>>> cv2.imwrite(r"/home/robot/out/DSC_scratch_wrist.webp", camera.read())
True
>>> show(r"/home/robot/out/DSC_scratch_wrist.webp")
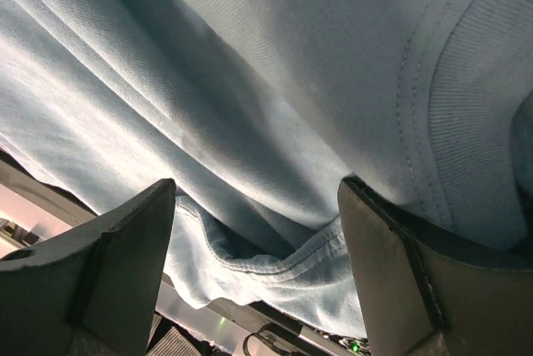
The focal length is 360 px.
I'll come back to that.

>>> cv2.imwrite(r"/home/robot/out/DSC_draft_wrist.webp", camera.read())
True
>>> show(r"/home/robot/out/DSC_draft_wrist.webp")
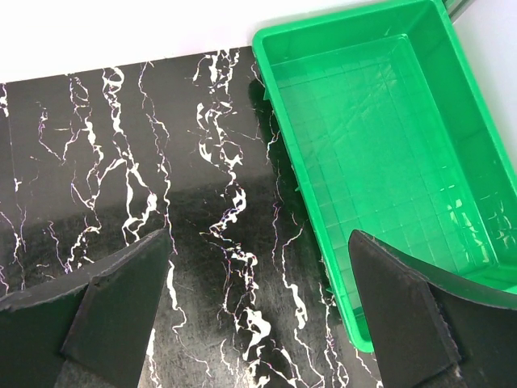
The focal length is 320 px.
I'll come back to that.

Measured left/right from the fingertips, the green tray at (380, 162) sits 15.8 cm right.
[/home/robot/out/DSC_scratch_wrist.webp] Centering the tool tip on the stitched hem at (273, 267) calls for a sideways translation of 0.9 cm right.
